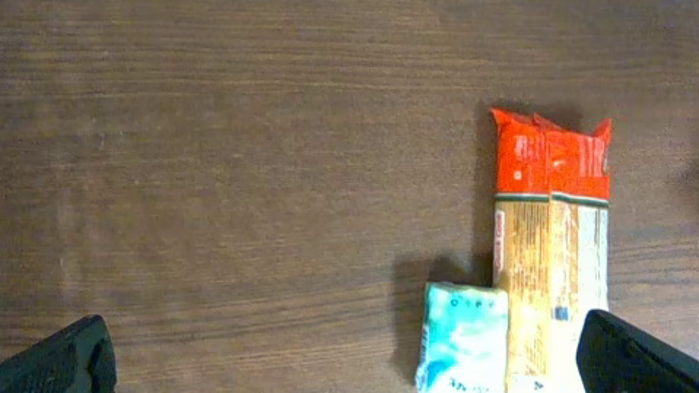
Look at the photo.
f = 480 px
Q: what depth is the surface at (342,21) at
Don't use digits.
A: Thirty-five centimetres
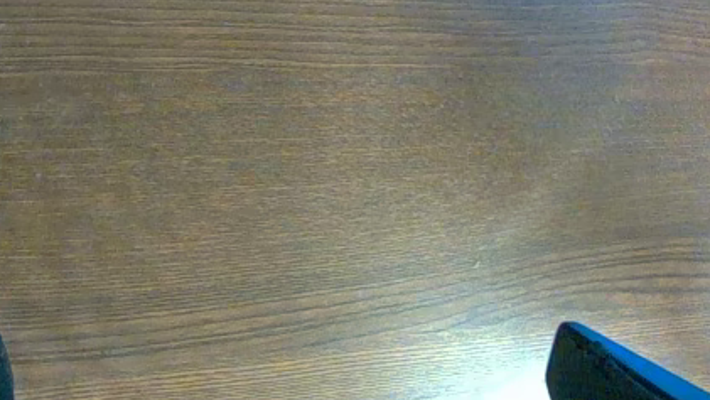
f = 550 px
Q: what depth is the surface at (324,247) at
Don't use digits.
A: Thirty-four centimetres
